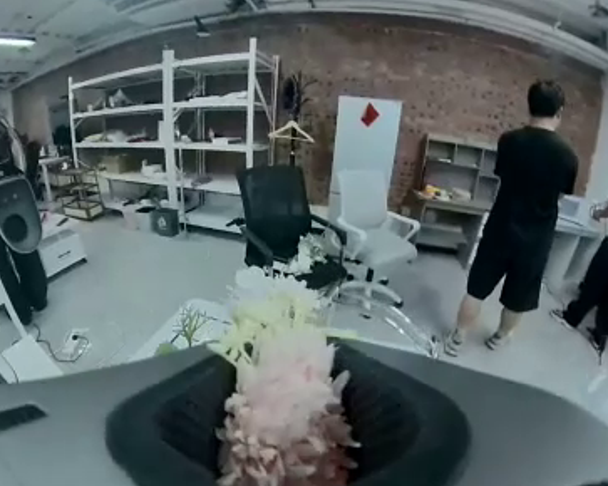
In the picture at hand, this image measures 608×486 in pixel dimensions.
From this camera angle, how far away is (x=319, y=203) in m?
2.910

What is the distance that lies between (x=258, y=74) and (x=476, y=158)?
2.573m

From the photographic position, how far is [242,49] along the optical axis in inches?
92.48

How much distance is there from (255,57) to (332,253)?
182.8cm

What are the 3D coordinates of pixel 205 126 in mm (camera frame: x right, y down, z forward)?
(-1233, -1435, 2805)

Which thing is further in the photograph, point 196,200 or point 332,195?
point 196,200

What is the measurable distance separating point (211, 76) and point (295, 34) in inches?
43.99

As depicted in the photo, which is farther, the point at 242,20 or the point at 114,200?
the point at 114,200

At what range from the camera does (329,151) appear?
265.8 centimetres

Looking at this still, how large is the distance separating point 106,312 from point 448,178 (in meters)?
3.377

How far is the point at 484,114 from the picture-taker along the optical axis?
2.151 metres

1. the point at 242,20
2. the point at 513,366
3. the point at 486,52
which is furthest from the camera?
the point at 242,20

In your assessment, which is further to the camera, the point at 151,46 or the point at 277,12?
the point at 151,46

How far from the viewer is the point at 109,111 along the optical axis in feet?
7.802

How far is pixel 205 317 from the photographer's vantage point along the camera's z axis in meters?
0.586

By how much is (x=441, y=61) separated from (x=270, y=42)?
1.852 meters

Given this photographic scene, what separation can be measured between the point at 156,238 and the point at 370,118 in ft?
8.262

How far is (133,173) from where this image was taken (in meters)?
2.836

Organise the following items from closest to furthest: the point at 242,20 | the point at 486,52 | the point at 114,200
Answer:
the point at 486,52 < the point at 242,20 < the point at 114,200

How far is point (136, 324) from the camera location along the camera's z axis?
1500mm

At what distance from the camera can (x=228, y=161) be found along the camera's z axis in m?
2.936

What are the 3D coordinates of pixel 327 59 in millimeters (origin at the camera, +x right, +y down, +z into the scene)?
(261, -1920, 2251)

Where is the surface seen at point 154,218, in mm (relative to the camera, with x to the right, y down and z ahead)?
(-1676, -248, 2575)
